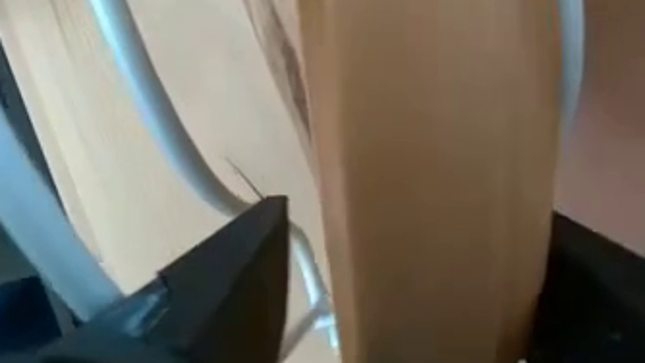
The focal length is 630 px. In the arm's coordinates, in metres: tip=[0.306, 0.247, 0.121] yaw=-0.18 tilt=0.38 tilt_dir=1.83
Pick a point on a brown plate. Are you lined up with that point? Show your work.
Brown plate: pixel (404, 58)
Spot straight below the gripper: (407, 219)
Gap right in the picture: about 0.003 m
Gap up in the picture: about 0.025 m
Picture right, in the arm's axes = (cos(yaw), sin(yaw)) = (cos(-0.18), sin(-0.18)) = (0.984, -0.179)
Picture up, in the arm's axes = (-sin(yaw), cos(yaw)) = (0.179, 0.984)
Move = gap right * picture right + gap up * picture up = 0.003 * (0.984, -0.179) + 0.025 * (0.179, 0.984) = (0.007, 0.024) m
Goal = tip + move = (0.306, 0.247) + (0.007, 0.024) = (0.313, 0.271) m
Distance to move = sqrt(0.007^2 + 0.024^2) = 0.025 m
Lined up (within 0.02 m)? 0.025 >= 0.02, so no
